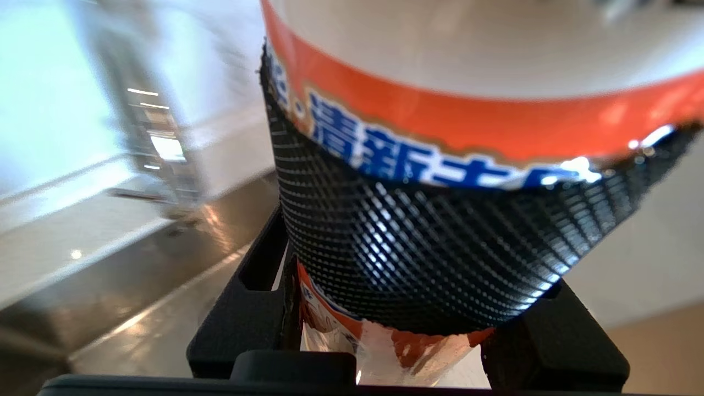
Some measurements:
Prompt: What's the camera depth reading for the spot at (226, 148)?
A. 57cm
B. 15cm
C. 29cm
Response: A

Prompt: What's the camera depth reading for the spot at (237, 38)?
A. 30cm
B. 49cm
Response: B

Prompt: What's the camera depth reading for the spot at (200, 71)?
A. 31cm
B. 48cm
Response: B

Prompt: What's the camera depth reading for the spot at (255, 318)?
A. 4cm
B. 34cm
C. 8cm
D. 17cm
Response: C

